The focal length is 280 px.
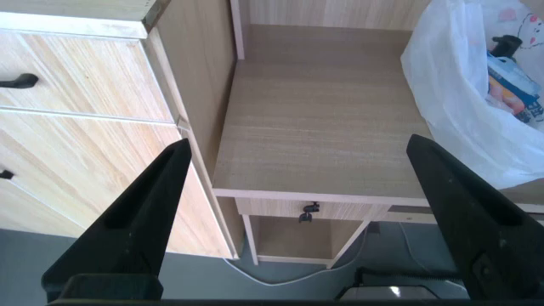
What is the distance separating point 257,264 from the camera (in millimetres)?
1059

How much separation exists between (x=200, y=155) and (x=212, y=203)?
160 millimetres

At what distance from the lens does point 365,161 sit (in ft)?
1.586

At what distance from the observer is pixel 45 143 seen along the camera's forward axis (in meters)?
0.456

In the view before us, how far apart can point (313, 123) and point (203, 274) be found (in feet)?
2.540

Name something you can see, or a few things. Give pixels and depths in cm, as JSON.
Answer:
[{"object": "bag", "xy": [460, 101], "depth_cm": 42.7}]

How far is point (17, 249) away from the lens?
42.69 inches

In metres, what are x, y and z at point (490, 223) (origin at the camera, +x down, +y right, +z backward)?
(0.019, 0.065, -0.081)

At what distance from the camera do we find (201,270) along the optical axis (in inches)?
41.14

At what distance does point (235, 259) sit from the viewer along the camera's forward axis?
1.060 metres

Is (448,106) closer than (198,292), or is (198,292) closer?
(448,106)

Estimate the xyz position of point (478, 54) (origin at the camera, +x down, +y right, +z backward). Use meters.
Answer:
(-0.153, 0.310, -0.410)

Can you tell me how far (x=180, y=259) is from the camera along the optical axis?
1.064 m

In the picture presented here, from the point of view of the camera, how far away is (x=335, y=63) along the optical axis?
625mm

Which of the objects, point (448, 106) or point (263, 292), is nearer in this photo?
point (448, 106)

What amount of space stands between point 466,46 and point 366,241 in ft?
2.792

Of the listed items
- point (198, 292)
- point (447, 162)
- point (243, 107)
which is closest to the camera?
point (447, 162)

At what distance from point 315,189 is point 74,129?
0.370 m
